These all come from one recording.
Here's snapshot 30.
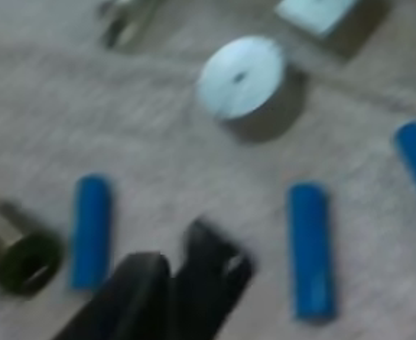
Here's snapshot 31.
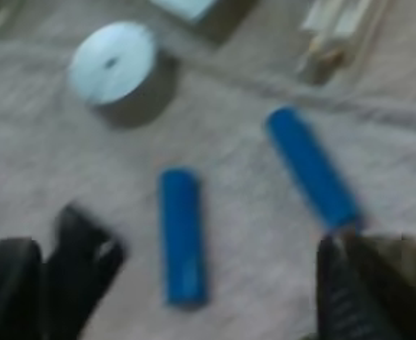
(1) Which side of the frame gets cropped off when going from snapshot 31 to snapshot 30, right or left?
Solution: Right
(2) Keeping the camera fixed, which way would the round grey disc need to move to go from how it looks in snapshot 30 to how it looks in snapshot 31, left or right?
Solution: Left
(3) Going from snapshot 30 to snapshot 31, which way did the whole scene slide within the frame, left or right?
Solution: Left
